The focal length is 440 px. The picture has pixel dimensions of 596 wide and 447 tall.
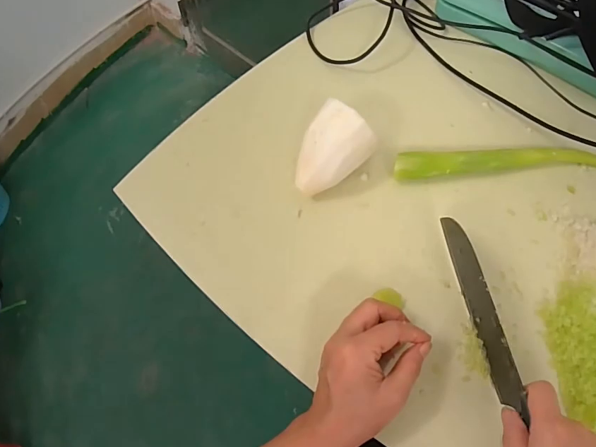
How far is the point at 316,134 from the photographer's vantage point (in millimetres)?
389

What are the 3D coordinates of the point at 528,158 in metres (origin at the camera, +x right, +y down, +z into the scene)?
(0.227, -0.068, 0.388)

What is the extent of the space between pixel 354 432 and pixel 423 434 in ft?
0.235

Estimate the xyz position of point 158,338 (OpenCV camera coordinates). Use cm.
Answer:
(-39.6, 29.4, 111.6)

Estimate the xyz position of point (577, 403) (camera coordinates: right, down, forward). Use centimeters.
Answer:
(22.2, 15.3, 28.3)

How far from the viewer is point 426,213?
0.390 metres

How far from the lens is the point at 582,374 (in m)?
0.288

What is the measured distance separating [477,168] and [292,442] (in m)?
0.296

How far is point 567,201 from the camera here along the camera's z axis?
14.75 inches

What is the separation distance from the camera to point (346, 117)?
376mm

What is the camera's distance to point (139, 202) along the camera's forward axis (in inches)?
17.34

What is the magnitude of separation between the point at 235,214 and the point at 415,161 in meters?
0.178

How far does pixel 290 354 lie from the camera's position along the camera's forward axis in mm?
351

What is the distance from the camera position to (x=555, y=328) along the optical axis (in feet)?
1.038

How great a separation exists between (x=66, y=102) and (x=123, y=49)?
1.062ft

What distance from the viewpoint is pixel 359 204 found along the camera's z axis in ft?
1.328
